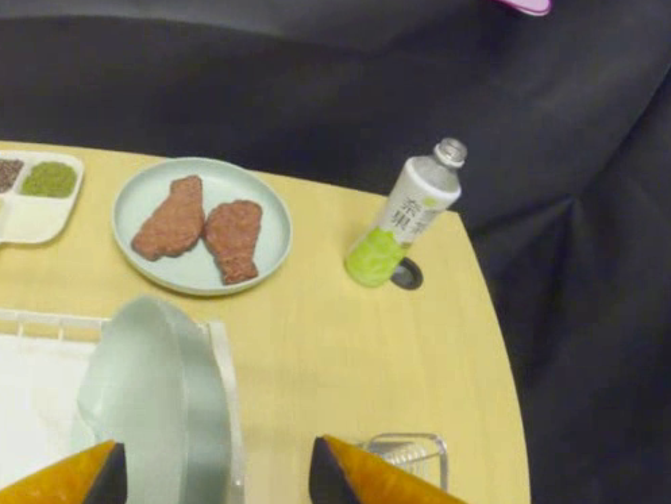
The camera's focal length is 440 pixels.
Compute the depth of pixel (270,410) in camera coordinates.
38.4cm
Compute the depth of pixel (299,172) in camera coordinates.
69.3cm
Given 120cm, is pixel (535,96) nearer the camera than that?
Yes
